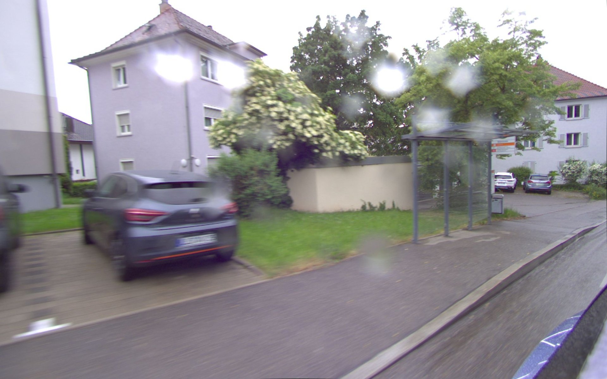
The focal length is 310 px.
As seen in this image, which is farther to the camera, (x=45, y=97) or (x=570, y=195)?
(x=570, y=195)

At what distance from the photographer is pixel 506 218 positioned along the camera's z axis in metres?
11.1

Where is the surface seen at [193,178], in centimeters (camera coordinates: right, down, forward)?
(-153, -10, 452)

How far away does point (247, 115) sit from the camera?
9410mm

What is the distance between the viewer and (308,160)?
33.6 feet

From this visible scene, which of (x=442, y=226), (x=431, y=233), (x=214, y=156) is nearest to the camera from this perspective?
(x=431, y=233)

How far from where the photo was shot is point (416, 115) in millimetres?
6616

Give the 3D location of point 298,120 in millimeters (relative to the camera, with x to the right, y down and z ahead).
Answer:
(-39, -1835, 9153)

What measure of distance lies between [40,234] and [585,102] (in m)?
43.2

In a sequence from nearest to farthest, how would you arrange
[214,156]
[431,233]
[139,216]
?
[139,216] < [431,233] < [214,156]

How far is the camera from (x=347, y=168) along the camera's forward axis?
11.1 meters

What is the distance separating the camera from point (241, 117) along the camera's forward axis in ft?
31.1

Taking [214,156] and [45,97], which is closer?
[45,97]

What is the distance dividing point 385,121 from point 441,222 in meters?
14.6

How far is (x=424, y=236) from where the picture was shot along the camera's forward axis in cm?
741

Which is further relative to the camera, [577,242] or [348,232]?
[577,242]

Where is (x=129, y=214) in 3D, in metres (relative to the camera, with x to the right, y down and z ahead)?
(-2.21, 0.36, 4.10)

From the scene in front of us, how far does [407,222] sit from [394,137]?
25948 millimetres

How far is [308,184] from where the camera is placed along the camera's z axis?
10.7m

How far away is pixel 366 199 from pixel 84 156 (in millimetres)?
34677

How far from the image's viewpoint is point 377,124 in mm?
22683

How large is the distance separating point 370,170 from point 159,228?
9064 mm

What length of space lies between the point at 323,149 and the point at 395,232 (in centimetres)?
377
